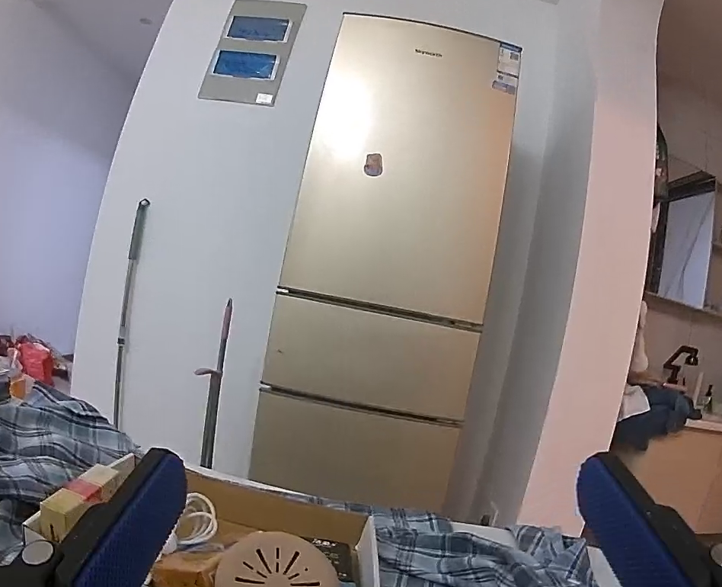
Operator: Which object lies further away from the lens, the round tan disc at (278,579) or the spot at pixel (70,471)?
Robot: The spot at pixel (70,471).
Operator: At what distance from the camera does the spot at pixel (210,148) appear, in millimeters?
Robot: 1675 mm.
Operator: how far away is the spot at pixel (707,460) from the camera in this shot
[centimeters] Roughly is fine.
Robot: 114 cm.
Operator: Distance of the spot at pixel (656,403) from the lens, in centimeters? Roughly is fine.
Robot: 116 cm.
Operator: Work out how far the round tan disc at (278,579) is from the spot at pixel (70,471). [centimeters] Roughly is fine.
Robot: 26 cm.
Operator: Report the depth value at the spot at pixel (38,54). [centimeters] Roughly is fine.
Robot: 228 cm.
